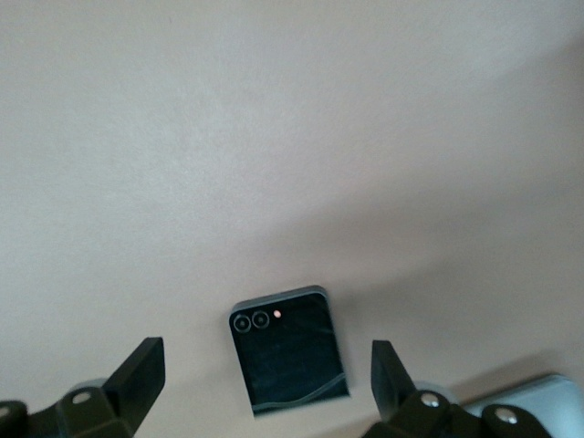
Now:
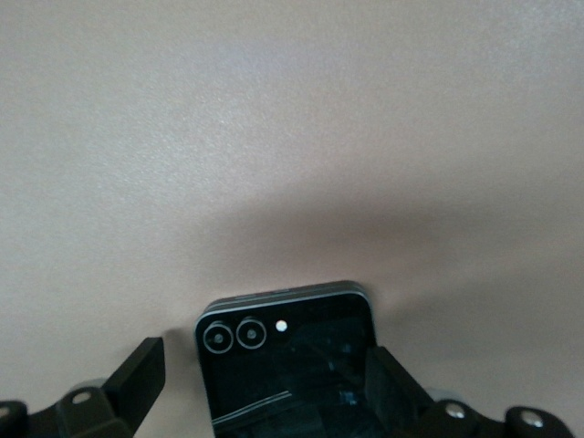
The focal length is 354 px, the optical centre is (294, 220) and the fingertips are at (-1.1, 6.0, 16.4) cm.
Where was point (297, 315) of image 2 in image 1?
[285, 307]
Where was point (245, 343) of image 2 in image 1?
[257, 325]
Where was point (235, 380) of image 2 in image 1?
[256, 348]
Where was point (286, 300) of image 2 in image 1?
[278, 299]
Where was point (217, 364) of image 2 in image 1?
[243, 338]
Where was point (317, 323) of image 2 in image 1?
[297, 311]
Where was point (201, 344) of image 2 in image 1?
[232, 327]
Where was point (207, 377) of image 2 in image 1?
[238, 347]
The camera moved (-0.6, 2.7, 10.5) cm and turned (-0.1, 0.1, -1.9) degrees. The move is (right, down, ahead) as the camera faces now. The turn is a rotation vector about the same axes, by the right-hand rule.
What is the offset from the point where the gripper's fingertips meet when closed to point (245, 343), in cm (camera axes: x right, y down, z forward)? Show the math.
Same point in image 1: (257, 325)
Lens distortion: small, but the shift is too small to rely on once the turn is undone
Depth: about 14.7 cm
Right of the camera = (x - centre x) * depth / focal length = (245 - 294) * 14.7 / 354 = -2.0 cm
Down from the camera = (y - centre y) * depth / focal length = (343 - 220) * 14.7 / 354 = 5.1 cm
From the fingertips = (right, down, depth) - fingertips = (-2.0, 5.1, 14.7) - (-1.1, 6.0, 16.4) = (-0.9, -0.9, -1.7) cm
Is that point where the fingertips would close? maybe
